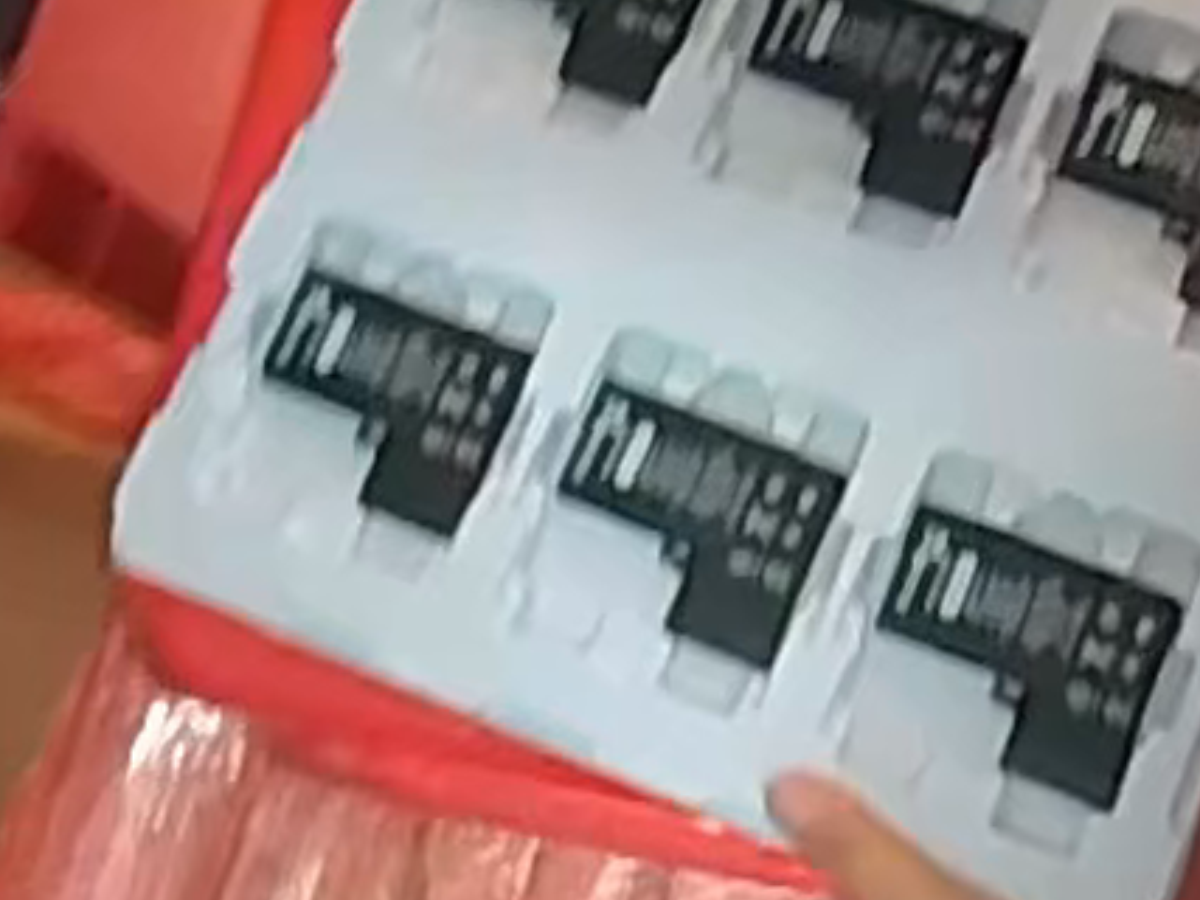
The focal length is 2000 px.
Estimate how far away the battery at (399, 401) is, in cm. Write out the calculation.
Opposite edges: (265, 348), (501, 443)
Real size: about 7.5 cm
Size in pixels = sqrt((501 - 265)^2 + (443 - 348)^2) = 254 px
Depth = focal length * real size / size in pixels = 2000 * 7.5 / 254 = 59.1 cm
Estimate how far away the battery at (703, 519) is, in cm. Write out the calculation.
Opposite edges: (562, 471), (808, 574)
Real size: about 7.6 cm
Size in pixels = sqrt((808 - 562)^2 + (574 - 471)^2) = 267 px
Depth = focal length * real size / size in pixels = 2000 * 7.6 / 267 = 56.9 cm
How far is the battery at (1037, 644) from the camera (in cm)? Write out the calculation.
Opposite edges: (880, 604), (1146, 707)
Real size: about 7.8 cm
Size in pixels = sqrt((1146 - 880)^2 + (707 - 604)^2) = 285 px
Depth = focal length * real size / size in pixels = 2000 * 7.8 / 285 = 54.7 cm
